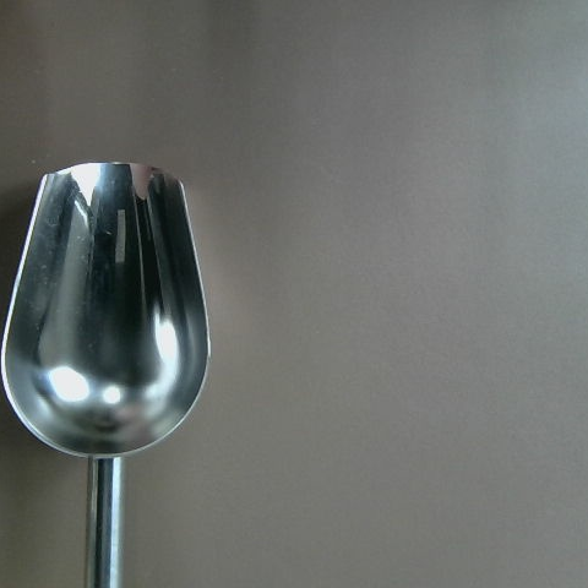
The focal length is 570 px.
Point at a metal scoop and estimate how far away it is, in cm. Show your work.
Pixel: (107, 319)
Endpoints: (1, 351), (199, 394)
Size in the image = sqrt((199 - 1)**2 + (394 - 351)**2) = 203 px
True size ~ 9.8 cm
Depth = focal length * true size / size in the image = 570 * 9.8 / 203 = 27.5 cm
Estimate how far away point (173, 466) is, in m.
0.323
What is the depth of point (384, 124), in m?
0.320
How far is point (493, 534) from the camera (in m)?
0.338
